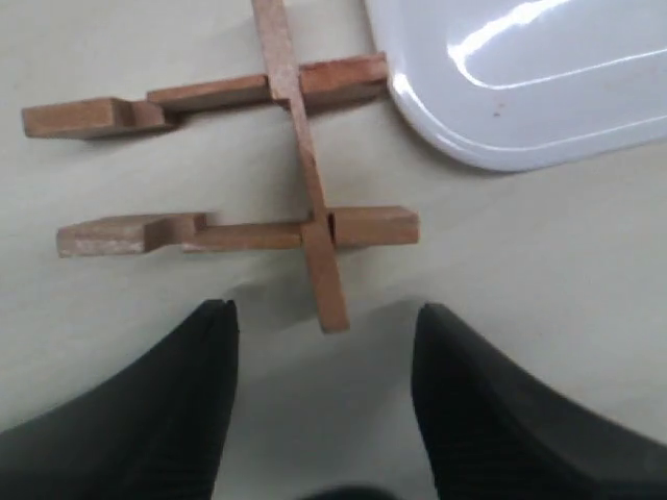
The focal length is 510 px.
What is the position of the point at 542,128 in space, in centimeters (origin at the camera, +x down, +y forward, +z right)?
(-2.4, 12.6, 5.1)

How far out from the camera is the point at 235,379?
117 millimetres

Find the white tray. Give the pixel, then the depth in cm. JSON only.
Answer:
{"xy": [521, 116], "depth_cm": 12.5}

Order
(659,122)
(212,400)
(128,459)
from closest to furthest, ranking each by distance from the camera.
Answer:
(128,459) < (212,400) < (659,122)

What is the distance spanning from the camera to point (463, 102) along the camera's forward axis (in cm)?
12.5

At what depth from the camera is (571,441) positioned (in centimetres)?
6.4

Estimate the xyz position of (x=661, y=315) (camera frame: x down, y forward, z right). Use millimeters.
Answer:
(22, 131, 83)

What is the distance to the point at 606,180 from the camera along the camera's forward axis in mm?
127

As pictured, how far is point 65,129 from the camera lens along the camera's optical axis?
0.343 ft

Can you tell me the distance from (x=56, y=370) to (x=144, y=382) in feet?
0.23

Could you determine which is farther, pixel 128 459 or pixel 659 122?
pixel 659 122

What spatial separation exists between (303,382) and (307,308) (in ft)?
0.06

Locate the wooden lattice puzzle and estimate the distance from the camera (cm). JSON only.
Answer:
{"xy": [310, 161], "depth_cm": 10.7}

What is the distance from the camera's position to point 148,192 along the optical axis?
128mm

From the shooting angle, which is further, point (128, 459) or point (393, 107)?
point (393, 107)

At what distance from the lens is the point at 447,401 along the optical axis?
95 mm

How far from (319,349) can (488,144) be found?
67mm

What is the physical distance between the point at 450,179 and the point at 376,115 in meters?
0.02

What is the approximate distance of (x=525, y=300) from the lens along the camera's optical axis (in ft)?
0.43
